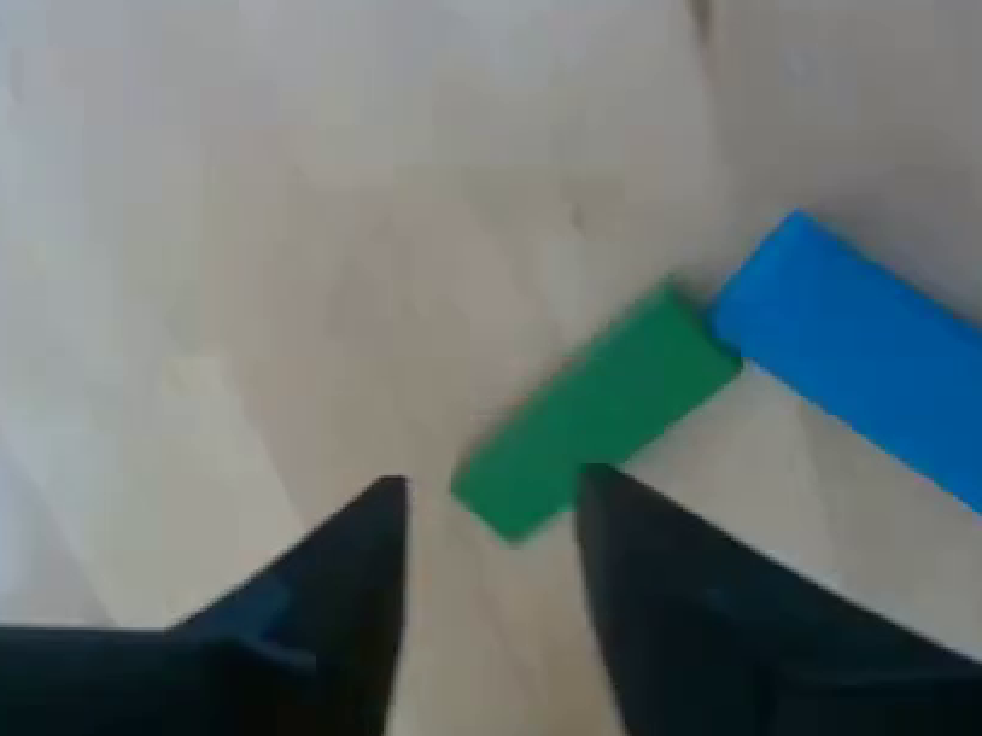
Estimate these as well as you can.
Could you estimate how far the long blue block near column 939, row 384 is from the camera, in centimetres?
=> About 16cm
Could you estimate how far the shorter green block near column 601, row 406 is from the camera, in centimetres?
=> About 19cm
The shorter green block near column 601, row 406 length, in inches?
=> About 3in
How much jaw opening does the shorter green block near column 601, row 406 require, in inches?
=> About 1in
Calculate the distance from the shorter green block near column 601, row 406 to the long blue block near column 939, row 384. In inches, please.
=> About 3in
